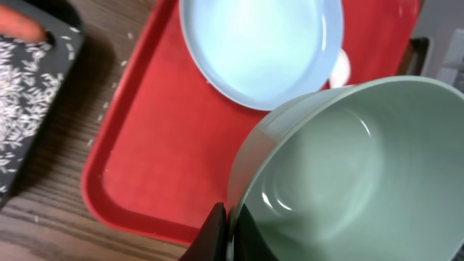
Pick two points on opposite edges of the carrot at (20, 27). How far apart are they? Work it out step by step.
True size ≈ 1.8 cm
Edge pixels: (18, 38), (24, 15)
Size in the image = sqrt((24 - 18)^2 + (38 - 15)^2) = 24 px
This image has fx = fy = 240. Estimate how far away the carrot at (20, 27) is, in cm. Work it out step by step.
Depth = focal length * true size / size in the image = 240 * 1.8 / 24 = 18.0 cm
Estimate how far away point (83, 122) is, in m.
0.210
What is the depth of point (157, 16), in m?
0.210
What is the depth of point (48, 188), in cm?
20.6
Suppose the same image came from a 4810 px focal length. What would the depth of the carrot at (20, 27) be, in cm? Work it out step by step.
Depth = focal length * true size / size in the image = 4810 * 1.8 / 24 = 360.8 cm
